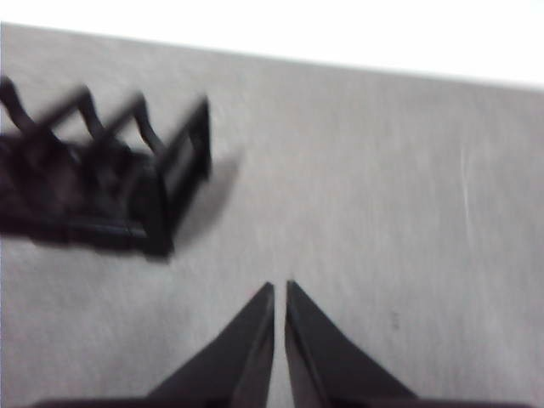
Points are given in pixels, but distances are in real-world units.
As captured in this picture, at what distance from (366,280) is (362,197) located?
0.102 m

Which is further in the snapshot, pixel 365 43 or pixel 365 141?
pixel 365 43

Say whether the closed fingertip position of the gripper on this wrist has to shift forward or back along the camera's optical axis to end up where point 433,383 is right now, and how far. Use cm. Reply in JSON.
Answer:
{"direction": "forward", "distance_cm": 9.0}

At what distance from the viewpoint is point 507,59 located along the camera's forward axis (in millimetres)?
637

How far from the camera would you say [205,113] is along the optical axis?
0.296 metres

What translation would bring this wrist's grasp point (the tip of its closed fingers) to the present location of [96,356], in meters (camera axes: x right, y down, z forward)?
(-0.102, 0.056, 0.090)

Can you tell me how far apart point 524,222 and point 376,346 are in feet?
0.667

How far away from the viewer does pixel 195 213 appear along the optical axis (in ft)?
1.041

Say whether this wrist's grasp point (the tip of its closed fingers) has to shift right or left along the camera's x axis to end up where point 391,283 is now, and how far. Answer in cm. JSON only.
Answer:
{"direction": "right", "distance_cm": 7.8}

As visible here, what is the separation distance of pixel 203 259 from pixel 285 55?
50.2 centimetres

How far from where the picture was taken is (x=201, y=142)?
1.009 feet

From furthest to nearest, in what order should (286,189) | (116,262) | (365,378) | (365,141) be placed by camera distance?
(365,141)
(286,189)
(116,262)
(365,378)

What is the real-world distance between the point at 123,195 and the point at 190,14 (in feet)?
1.571

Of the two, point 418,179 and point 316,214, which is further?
point 418,179

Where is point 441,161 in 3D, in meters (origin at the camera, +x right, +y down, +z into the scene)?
(0.177, -0.045, 0.418)

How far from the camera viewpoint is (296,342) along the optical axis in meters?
0.094

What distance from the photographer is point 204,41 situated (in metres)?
0.677

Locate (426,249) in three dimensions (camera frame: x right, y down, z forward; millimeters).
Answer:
(116, 37, 302)

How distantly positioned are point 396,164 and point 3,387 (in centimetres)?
36.4

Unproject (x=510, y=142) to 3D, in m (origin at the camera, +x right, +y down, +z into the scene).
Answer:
(0.280, -0.073, 0.465)

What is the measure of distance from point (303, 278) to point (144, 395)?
0.121m

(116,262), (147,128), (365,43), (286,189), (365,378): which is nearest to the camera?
(365,378)

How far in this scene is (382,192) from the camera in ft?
1.185

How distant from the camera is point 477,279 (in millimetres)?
280

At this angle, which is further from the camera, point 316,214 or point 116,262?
point 316,214

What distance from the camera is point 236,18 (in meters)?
0.649

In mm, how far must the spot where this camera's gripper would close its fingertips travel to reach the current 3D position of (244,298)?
135
